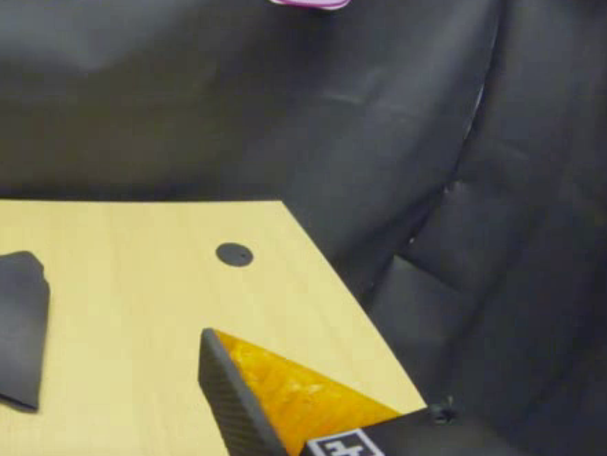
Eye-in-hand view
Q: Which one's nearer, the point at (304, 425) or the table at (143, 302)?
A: the point at (304, 425)
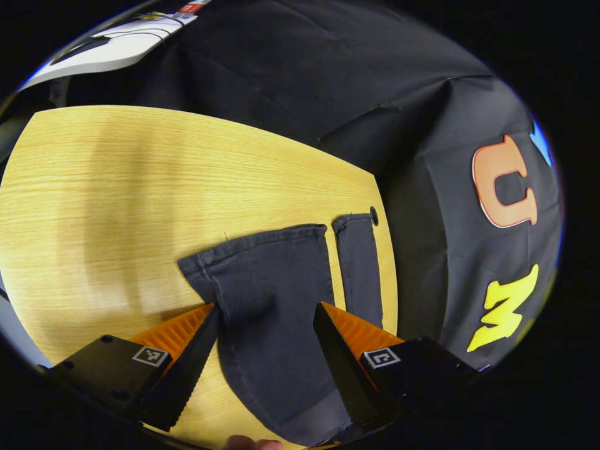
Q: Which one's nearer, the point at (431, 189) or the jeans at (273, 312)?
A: the jeans at (273, 312)
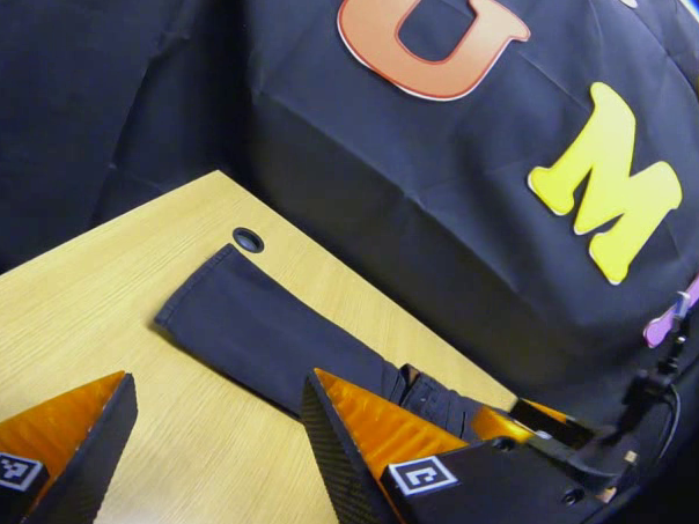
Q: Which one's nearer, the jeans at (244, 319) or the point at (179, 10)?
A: the jeans at (244, 319)
